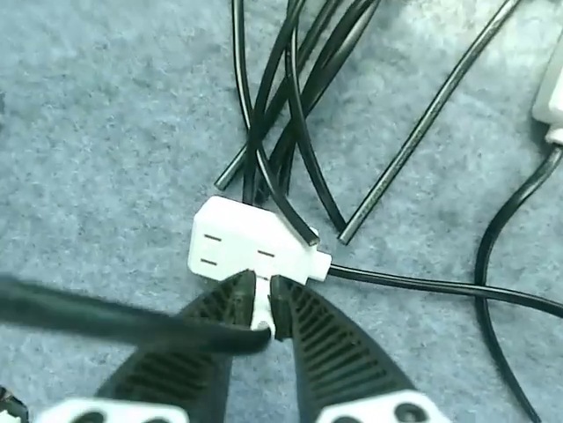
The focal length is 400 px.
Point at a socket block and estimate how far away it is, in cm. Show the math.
Location: (237, 239)
Edge pixels: (191, 231), (329, 266)
Size in pixels = √((329 − 191)² + (266 − 231)²) = 142 px
Actual size ≈ 5.6 cm
Depth = focal length × actual size ÷ size in pixels = 400 × 5.6 ÷ 142 = 15.8 cm
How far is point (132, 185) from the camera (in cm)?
18.0
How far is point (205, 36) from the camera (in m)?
0.17
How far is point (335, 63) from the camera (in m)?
0.15
